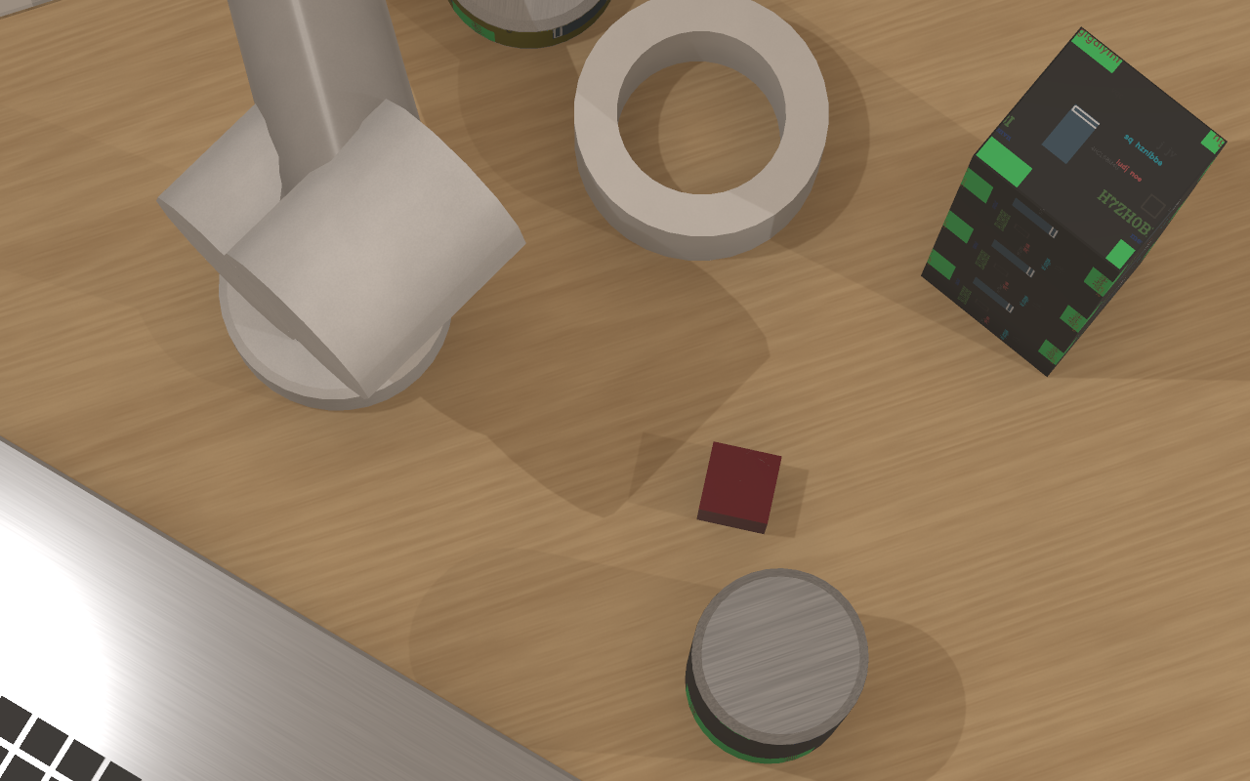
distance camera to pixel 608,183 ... 1.50 meters
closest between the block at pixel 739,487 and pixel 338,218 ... pixel 338,218
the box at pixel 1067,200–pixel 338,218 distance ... 0.29 meters
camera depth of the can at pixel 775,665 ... 1.39 meters
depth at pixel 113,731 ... 1.48 meters
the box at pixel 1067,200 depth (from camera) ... 1.32 meters
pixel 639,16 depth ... 1.51 meters
